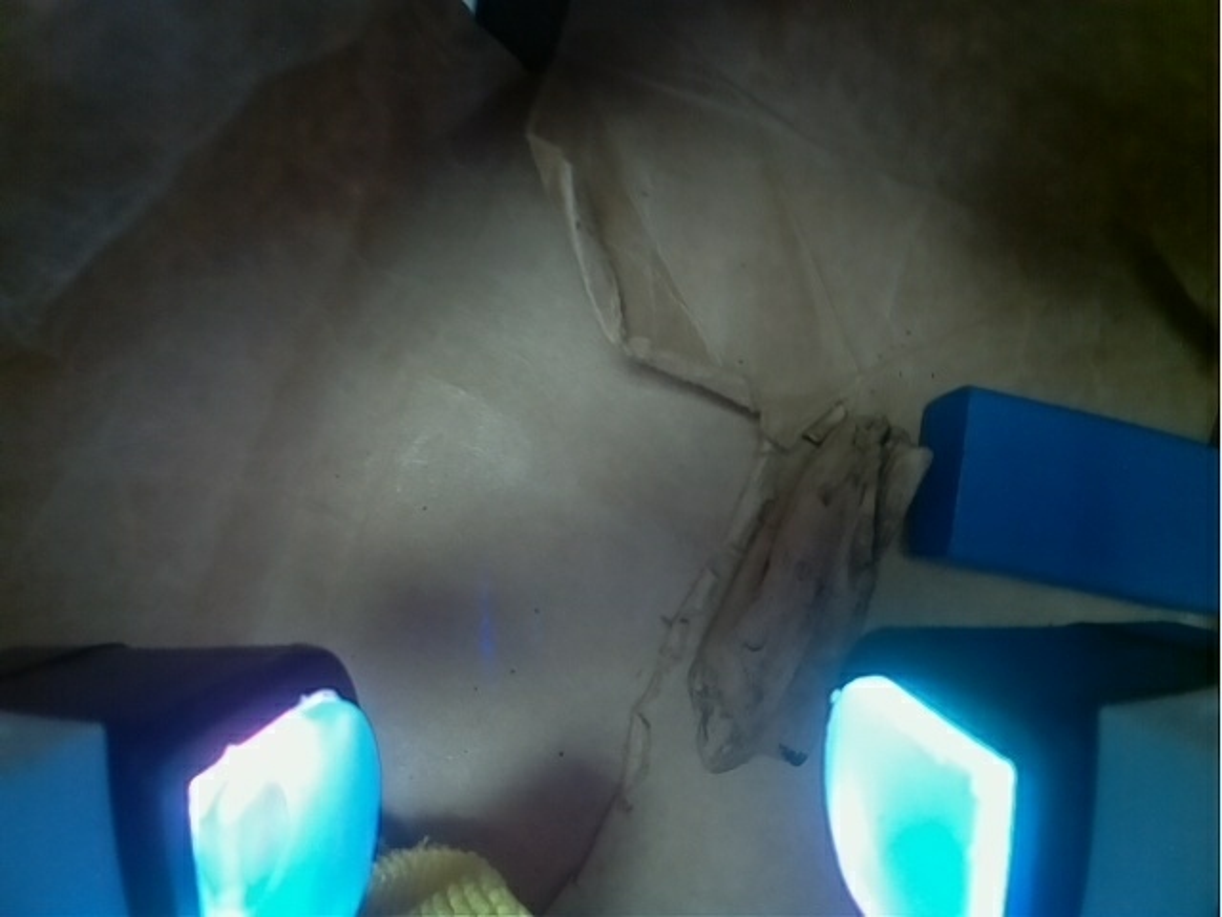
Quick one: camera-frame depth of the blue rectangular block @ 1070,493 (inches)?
3.9in
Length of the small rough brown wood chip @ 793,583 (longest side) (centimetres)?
6.5cm
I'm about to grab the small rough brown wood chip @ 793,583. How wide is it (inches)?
0.8in
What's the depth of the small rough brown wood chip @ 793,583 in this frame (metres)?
0.097m
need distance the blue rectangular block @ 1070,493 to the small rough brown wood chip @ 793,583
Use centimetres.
5.0cm
